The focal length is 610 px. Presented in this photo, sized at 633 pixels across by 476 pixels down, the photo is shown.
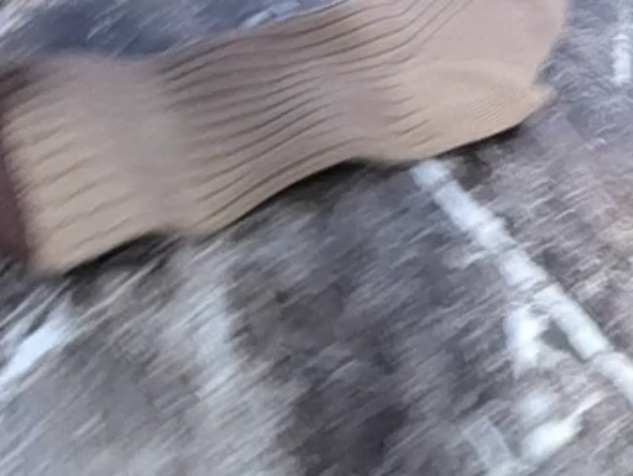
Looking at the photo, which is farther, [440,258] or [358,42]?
[358,42]

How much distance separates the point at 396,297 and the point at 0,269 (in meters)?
0.10

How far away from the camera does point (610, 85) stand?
23.8 cm

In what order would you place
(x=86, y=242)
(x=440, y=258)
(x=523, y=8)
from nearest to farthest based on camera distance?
(x=86, y=242)
(x=440, y=258)
(x=523, y=8)

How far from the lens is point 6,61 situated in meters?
0.19

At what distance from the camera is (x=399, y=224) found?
171 mm

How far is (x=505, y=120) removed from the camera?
7.87 inches

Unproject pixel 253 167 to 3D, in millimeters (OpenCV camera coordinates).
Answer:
(-18, -20, 176)

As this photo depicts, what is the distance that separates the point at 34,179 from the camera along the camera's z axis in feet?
0.48

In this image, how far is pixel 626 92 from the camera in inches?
9.33

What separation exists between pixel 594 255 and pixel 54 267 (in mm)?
153

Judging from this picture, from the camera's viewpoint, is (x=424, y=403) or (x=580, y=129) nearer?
(x=424, y=403)

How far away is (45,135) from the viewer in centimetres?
15.4

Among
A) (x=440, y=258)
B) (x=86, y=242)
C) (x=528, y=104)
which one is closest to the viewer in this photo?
(x=86, y=242)

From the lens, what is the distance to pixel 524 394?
14.2cm

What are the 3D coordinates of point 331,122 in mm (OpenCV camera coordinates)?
(5, -36, 189)

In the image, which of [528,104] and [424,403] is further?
[528,104]

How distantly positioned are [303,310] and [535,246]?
74 mm

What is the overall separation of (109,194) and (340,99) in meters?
0.08

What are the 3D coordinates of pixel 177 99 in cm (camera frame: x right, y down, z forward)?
(-4.4, -4.4, 18.9)

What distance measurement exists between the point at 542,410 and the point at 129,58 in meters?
0.17

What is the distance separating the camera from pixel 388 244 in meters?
0.17
